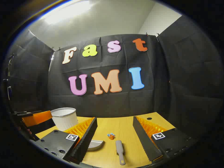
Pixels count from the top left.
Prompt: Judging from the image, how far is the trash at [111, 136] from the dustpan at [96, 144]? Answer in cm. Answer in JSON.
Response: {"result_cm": 13.6}

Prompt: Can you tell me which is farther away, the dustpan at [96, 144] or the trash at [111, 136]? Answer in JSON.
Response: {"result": "trash"}

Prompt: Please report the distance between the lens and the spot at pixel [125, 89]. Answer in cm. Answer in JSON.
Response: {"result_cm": 86.6}

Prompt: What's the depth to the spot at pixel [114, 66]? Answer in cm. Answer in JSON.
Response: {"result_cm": 90.9}

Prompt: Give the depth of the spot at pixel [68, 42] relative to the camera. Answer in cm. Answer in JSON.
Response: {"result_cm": 111.3}

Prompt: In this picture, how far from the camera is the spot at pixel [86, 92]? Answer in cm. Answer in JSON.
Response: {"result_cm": 91.4}

